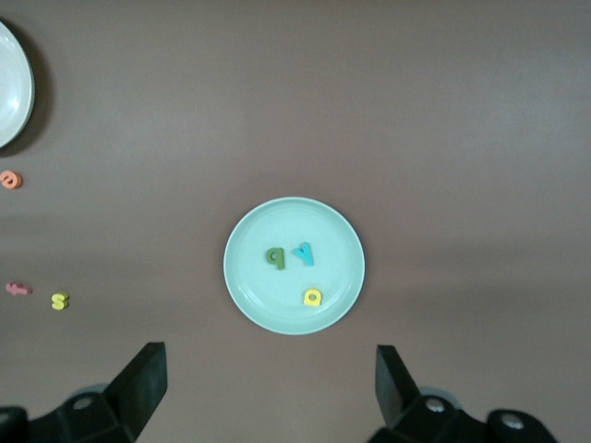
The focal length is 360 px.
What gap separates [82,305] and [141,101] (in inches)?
12.77

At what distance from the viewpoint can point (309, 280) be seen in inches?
20.71

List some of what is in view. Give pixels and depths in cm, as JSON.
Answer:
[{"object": "green plate", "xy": [259, 287], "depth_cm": 53.1}]

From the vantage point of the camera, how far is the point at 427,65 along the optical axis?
0.48 metres

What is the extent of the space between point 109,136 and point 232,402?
0.45m

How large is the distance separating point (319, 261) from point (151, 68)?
36.2cm

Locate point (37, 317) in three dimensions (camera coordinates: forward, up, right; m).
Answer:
(0.558, -0.150, -0.411)

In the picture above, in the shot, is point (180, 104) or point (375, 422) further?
point (375, 422)

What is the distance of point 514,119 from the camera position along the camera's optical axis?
48.7 centimetres

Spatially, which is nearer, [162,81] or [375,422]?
[162,81]

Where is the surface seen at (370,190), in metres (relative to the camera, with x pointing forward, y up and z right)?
(0.509, 0.046, 0.104)

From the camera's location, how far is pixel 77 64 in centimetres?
50.2

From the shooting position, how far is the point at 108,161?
519 mm

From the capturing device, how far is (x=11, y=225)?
1.768 ft

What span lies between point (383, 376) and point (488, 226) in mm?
450

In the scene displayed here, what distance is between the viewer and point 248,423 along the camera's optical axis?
568mm

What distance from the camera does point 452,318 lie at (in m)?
0.53

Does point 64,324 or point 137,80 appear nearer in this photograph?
point 137,80
